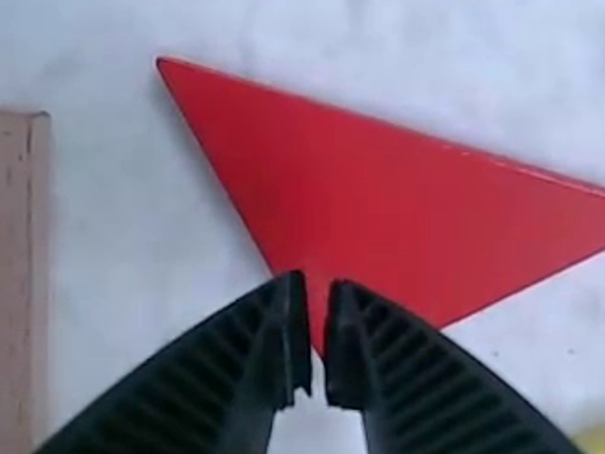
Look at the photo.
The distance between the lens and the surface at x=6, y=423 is 6.8 inches.
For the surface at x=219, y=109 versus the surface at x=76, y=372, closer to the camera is the surface at x=219, y=109.
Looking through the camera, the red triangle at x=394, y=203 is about 5.8 inches away.
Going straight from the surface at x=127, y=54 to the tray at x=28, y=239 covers 1.6 inches.
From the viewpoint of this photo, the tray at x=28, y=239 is 6.4 inches away.
